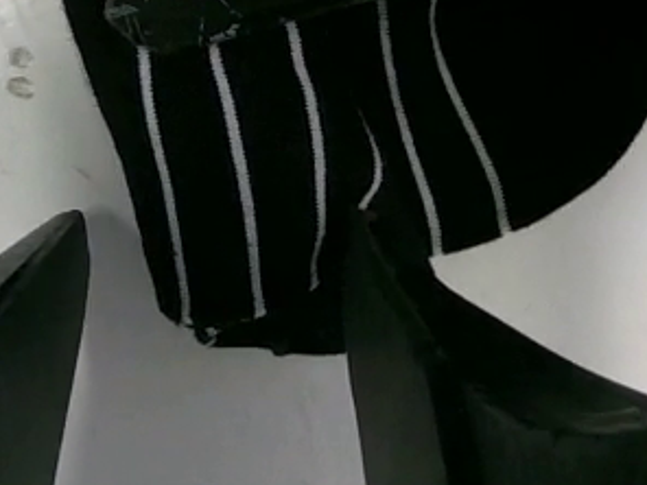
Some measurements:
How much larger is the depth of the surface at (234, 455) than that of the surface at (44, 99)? Depth difference is 0.027 meters.
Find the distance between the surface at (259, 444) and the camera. 0.174 meters, roughly.
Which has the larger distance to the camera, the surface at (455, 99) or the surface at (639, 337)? That's the surface at (639, 337).
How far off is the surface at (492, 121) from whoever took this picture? Roughly 0.160 meters.
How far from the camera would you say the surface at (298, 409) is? Roughly 0.173 meters from the viewpoint.
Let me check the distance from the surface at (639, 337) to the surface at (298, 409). I get 0.070 meters.
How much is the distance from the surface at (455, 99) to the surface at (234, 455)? Approximately 0.081 meters.
